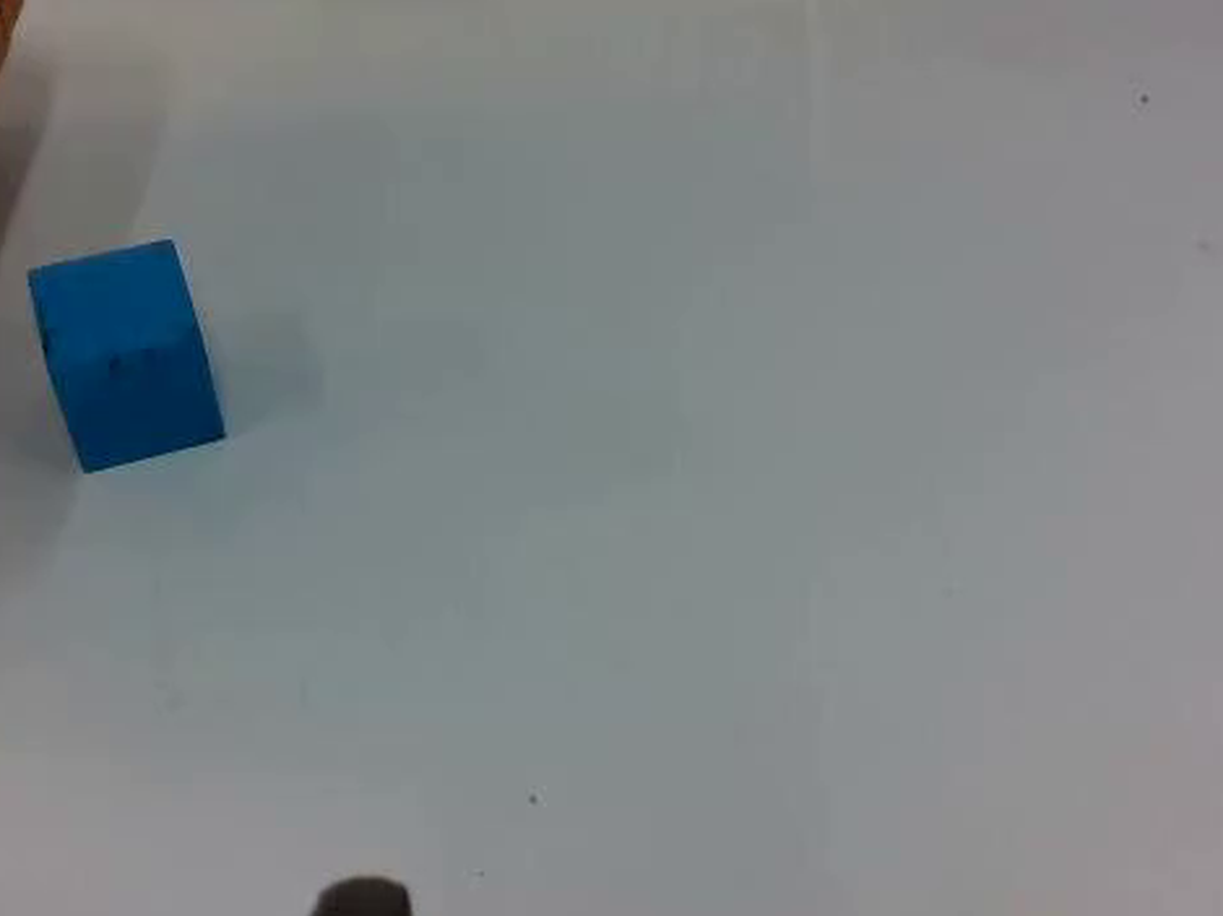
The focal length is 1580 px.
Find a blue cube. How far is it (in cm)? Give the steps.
Position in the image: (123, 344)
Edges: (100, 257), (151, 453)
Size in the image = √((151 - 100)² + (453 - 257)²) = 203 px
True size ≈ 6.6 cm
Distance from the camera = focal length × true size / size in the image = 1580 × 6.6 / 203 = 51.4 cm
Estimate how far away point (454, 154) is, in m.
0.634
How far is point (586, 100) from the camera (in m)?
0.655
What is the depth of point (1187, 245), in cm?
58.4
